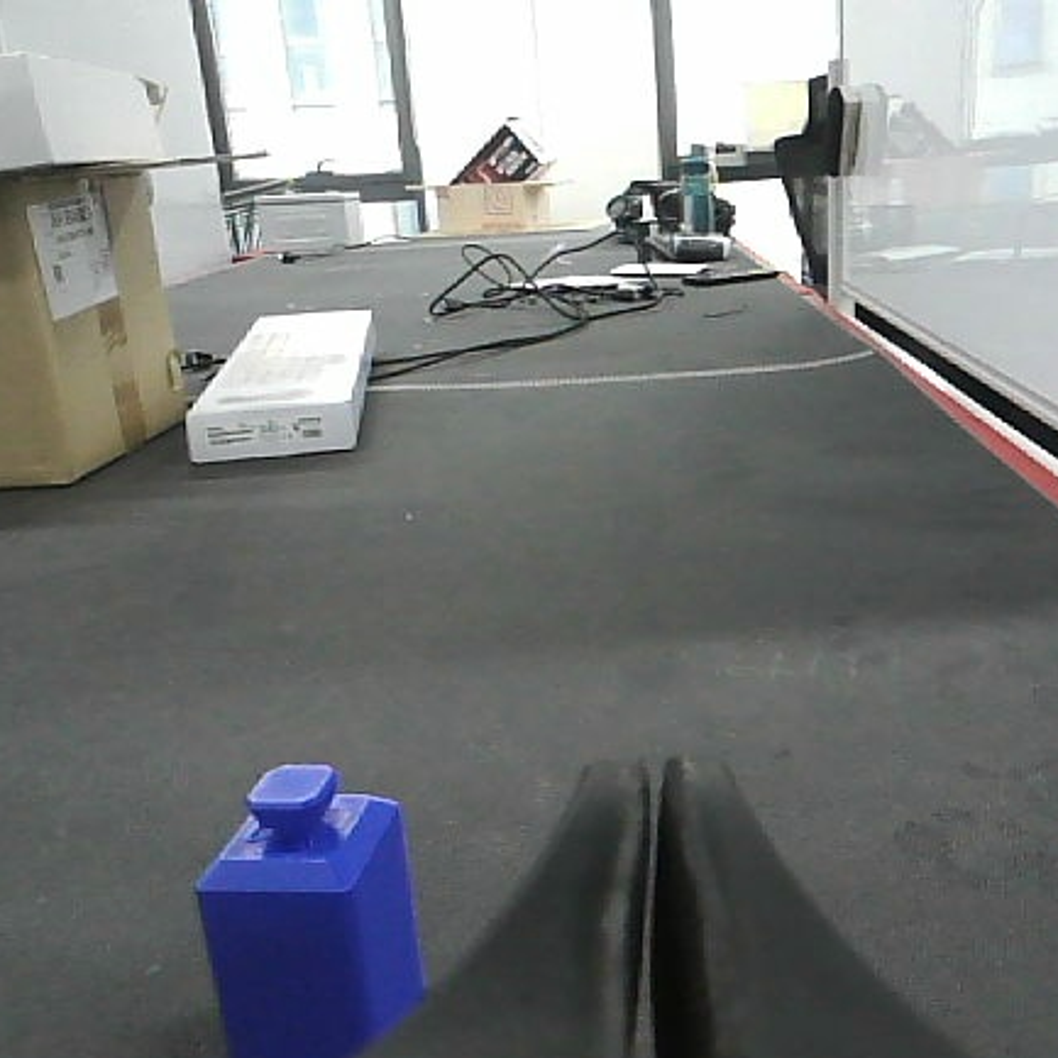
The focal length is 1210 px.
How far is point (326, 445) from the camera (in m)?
1.072
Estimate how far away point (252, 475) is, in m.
1.016
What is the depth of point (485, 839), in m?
0.475
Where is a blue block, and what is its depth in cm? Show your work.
Pixel: (306, 893)
Edge pixels: (205, 938), (413, 910)
Span in pixels = √((413 - 205)² + (938 - 910)²) = 210 px
True span ≈ 6.0 cm
Depth = focal length · true span / span in pixels = 1210 · 6.0 / 210 = 34.6 cm
